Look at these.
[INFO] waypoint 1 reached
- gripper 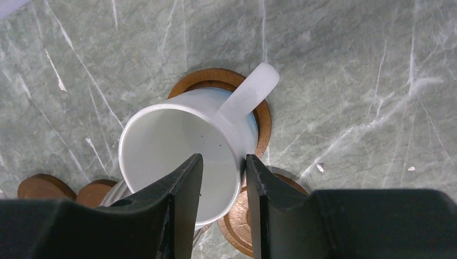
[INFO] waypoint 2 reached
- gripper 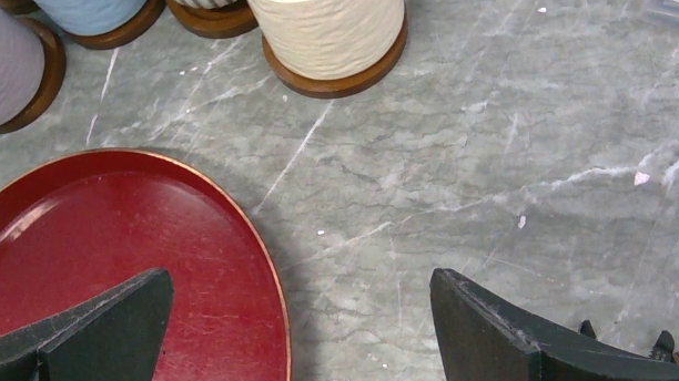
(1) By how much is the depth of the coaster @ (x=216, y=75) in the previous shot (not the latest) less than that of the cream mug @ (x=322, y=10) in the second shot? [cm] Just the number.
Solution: 6
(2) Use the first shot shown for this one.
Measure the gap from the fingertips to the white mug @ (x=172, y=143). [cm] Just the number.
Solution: 8
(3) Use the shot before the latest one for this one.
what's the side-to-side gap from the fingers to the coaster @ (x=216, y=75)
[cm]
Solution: 1 to the left
